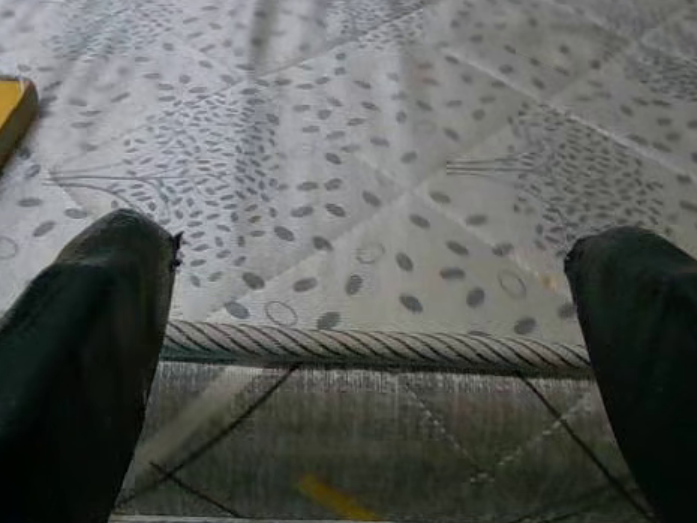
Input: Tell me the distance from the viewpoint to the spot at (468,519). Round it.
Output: About 0.21 m
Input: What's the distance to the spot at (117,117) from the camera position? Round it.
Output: About 0.25 m
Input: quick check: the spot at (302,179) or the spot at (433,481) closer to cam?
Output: The spot at (433,481)
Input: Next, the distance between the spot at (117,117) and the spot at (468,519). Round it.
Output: About 0.20 m
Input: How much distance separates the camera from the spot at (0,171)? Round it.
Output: About 0.23 m
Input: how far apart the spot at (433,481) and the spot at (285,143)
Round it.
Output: About 0.14 m
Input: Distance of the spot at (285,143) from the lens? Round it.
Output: About 0.25 m
